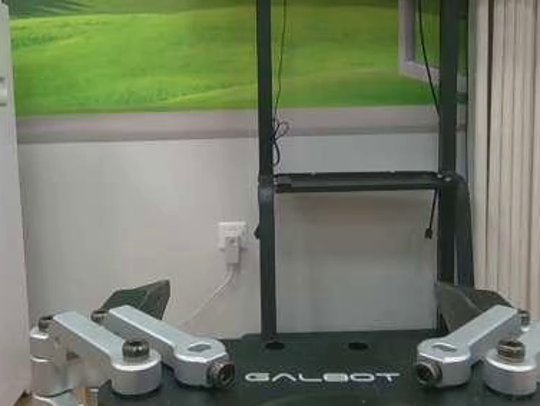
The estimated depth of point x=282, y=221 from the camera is 1.74 m.
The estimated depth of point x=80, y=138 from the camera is 1.66 m.
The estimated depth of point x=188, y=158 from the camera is 1.68 m.
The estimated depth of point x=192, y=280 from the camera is 1.75 m.
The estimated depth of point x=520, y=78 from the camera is 1.53 m.
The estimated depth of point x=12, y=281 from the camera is 1.43 m.
